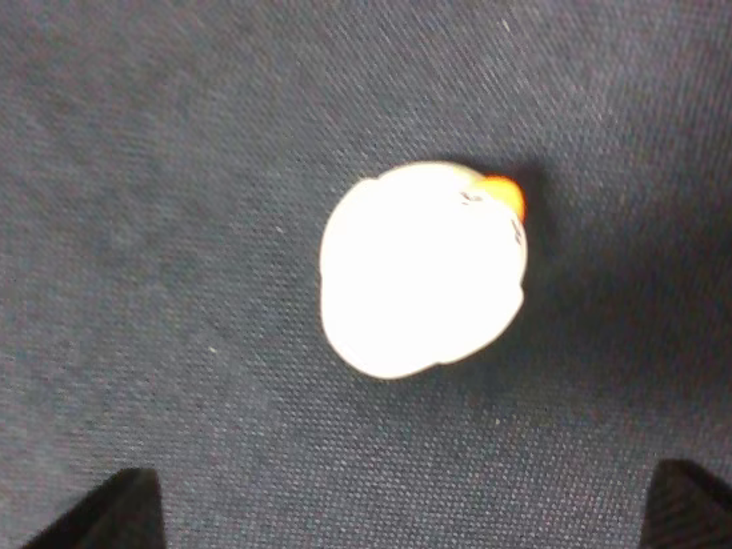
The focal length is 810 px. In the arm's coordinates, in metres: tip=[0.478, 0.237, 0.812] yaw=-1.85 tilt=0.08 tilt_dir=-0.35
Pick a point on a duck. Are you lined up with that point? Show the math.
Duck: at (422, 267)
Going straight down, the gripper lands at: (388, 375)
Offset right in the picture ≈ 0.007 m
Offset up in the picture ≈ 0.028 m
Picture right, in the arm's axes = (cos(yaw), sin(yaw)) = (cos(-1.85), sin(-1.85)) = (-0.276, -0.961)
Picture up, in the arm's axes = (-sin(yaw), cos(yaw)) = (0.961, -0.276)
Move = offset right × picture right + offset up × picture up = 0.007 × (-0.276, -0.961) + 0.028 × (0.961, -0.276) = (0.025, -0.014) m
New position = tip + move = (0.478, 0.237) + (0.025, -0.014) = (0.503, 0.223) m
Distance to move = √(0.025² + (-0.014)²) = 0.029 m
Lined up (within 0.02 m)? 0.029 ≥ 0.02, so no
